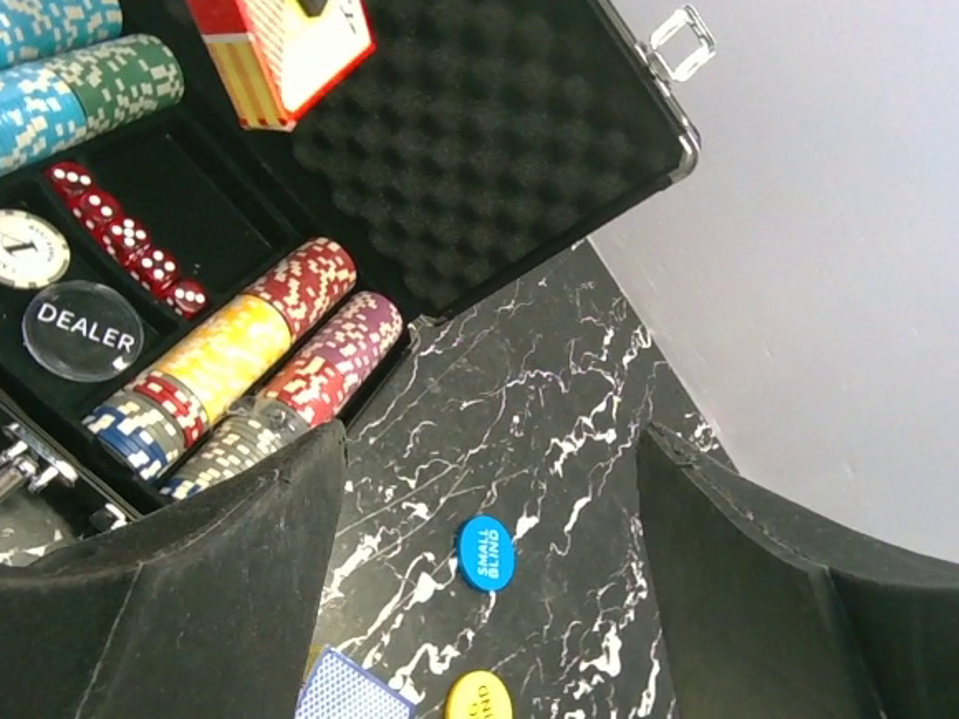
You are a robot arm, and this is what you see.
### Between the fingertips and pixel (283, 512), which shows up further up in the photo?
The fingertips are further up in the photo.

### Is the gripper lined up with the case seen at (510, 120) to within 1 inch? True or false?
False.

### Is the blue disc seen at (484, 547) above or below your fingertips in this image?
In the image, the blue disc seen at (484, 547) is below the fingertips.

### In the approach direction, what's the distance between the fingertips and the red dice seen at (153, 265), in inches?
6.4 inches ahead.

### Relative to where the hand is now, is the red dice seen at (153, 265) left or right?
Should be left.

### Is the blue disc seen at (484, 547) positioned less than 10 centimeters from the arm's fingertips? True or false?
False.

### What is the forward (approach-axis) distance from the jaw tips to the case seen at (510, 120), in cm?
Around 23.6 centimeters forward.

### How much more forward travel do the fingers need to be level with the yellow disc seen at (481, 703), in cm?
1.2 centimeters in the pointing direction.

